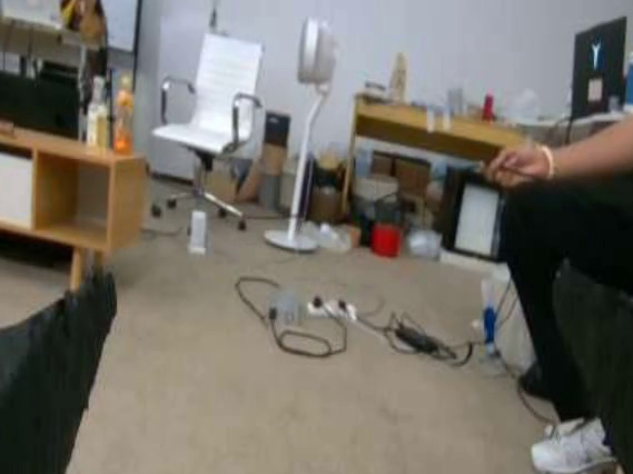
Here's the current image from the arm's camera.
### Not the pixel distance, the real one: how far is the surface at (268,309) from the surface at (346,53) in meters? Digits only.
2.93

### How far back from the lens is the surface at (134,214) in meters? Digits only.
2.05

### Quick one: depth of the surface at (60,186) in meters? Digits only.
2.00

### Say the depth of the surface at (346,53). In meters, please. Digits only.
4.74

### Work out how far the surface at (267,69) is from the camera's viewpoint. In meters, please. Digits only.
4.78

